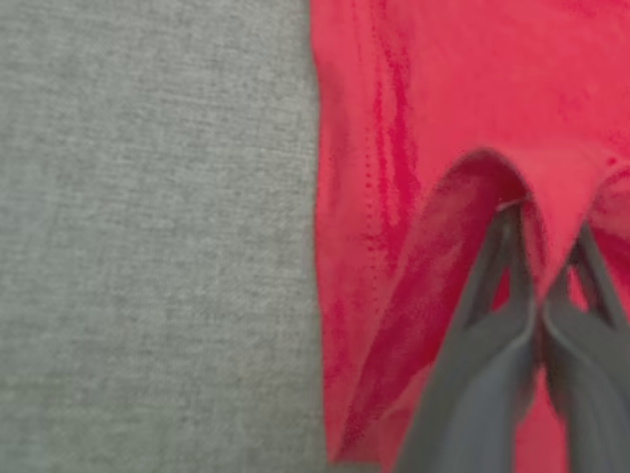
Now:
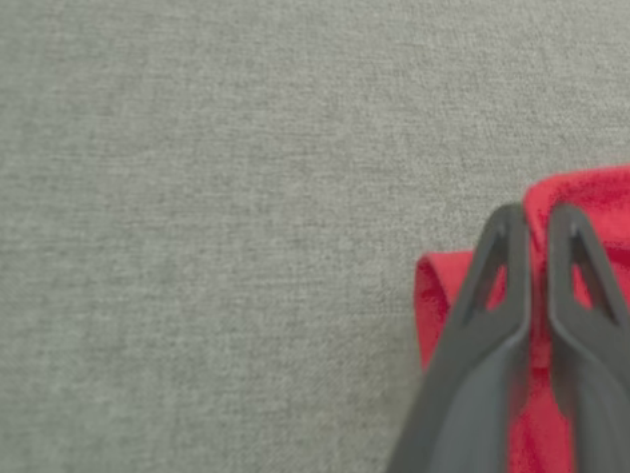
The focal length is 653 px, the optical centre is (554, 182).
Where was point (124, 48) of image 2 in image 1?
out of view
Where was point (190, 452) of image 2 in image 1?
[64, 252]
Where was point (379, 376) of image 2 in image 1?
[276, 213]
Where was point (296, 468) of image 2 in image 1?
[173, 287]
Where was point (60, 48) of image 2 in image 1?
out of view
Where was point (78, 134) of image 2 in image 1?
out of view
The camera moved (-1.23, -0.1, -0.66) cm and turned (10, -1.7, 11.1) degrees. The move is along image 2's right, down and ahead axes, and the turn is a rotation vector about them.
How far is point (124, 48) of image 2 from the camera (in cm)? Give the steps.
In image 1: out of view, so can't triangulate
Estimated depth: about 19.1 cm
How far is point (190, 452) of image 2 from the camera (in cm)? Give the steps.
In image 1: (64, 252)
Lens distortion: too large to triangulate
Estimated depth: about 12.6 cm
